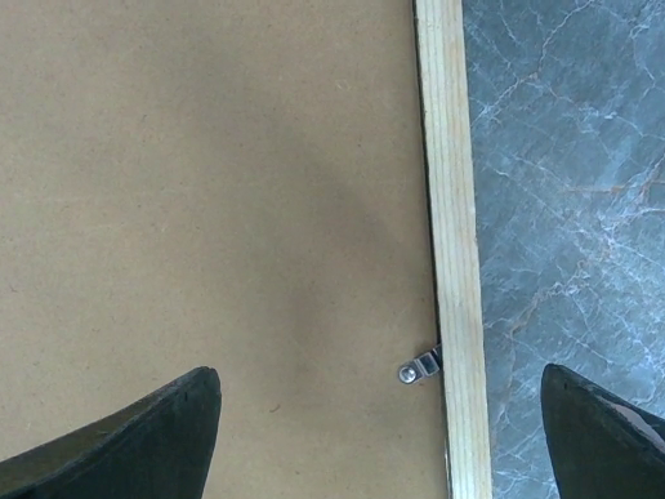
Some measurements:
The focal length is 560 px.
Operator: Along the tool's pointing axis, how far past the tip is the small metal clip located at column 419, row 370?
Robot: 3.2 cm.
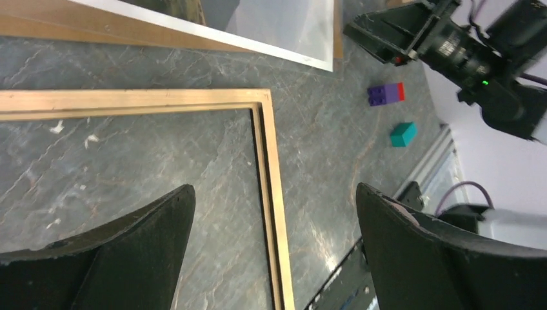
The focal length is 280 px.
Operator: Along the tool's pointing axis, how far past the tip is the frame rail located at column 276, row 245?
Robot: 5.1 cm.
